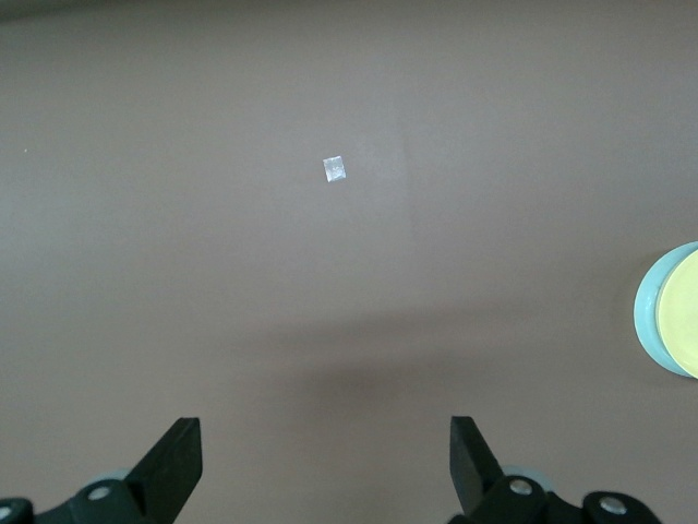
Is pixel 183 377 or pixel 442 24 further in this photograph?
pixel 183 377

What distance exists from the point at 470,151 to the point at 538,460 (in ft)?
1.400

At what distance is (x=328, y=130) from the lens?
1.781ft

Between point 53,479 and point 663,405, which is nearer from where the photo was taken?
point 663,405

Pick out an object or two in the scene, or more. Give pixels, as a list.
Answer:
- yellow plate [683,312]

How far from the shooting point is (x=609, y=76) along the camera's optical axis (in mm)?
520

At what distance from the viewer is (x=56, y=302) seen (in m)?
0.581

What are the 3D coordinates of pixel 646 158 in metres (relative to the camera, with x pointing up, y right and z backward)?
(0.136, 0.371, -0.529)

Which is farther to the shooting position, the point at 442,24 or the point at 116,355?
the point at 116,355

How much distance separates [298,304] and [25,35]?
0.497 metres

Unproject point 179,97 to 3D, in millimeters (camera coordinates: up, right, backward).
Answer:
(220, -225, -547)

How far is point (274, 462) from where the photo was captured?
23.31 inches

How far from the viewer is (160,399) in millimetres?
590

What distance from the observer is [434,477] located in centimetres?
58.3

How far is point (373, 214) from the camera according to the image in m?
0.552

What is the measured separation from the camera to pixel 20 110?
21.96 inches

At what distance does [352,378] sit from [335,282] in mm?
134

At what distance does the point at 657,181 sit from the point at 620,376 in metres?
0.257
